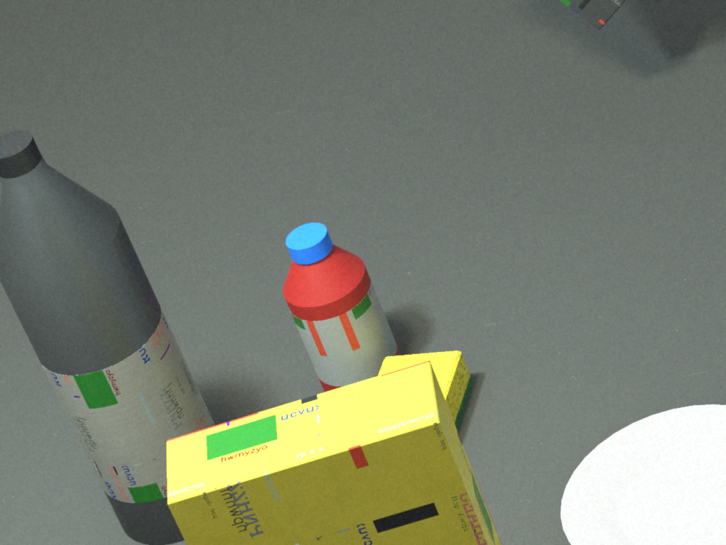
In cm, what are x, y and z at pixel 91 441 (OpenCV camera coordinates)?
(-18.1, 11.3, 179.8)

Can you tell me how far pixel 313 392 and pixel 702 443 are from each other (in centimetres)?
31.8

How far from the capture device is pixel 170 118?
7.549 ft

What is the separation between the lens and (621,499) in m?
1.72

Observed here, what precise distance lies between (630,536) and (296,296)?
311 mm

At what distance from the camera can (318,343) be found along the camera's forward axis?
1.88 metres

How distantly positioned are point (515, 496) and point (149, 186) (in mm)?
578

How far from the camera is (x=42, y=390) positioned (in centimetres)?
203.6

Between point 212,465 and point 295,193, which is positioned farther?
point 295,193

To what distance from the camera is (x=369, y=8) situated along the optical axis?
234.3cm

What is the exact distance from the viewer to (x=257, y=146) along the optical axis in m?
2.22

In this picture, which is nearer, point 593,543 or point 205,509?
point 205,509

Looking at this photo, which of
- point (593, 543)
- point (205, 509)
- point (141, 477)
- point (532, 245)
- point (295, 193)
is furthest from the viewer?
point (295, 193)

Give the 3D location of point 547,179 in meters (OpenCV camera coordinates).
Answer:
(0.141, -0.070, 2.046)

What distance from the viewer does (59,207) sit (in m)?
1.71

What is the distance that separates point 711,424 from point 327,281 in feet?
0.95

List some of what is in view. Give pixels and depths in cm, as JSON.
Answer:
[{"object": "bottle", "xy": [96, 334], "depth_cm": 173.8}]

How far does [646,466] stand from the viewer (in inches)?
68.49
